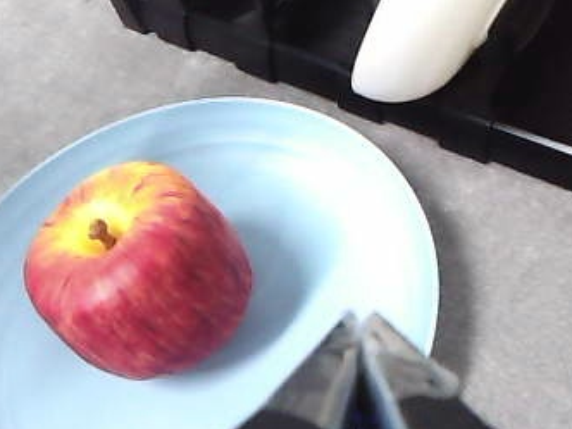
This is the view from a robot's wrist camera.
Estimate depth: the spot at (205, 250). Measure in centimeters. 26.2
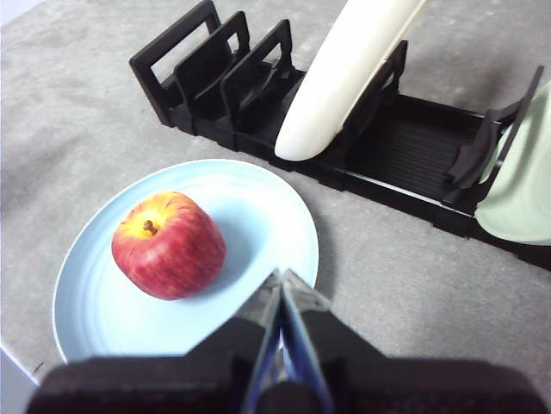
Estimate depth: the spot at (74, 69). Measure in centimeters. 52.0
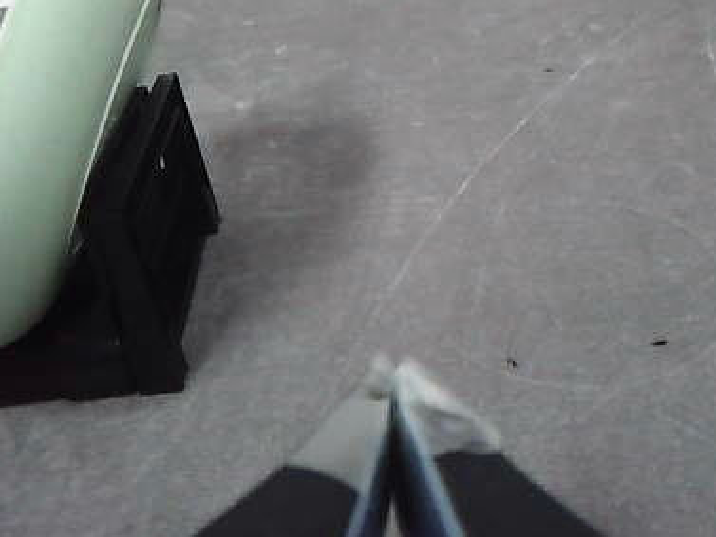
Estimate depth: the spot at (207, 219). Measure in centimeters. 40.4
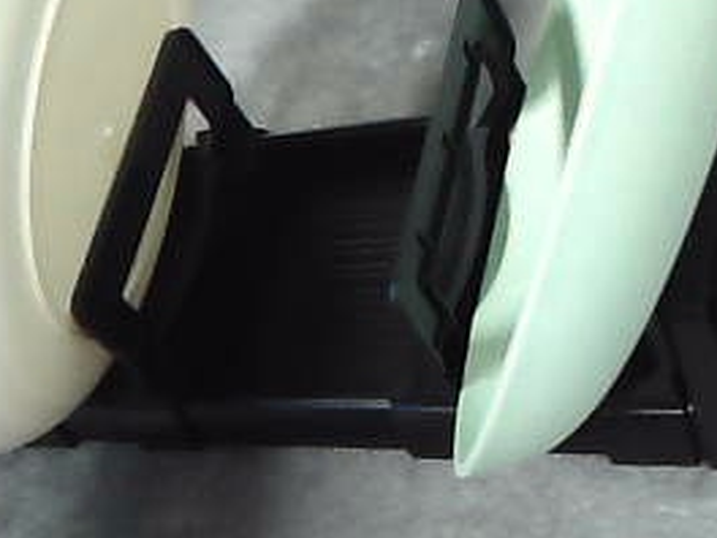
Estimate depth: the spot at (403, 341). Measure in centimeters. 37.6
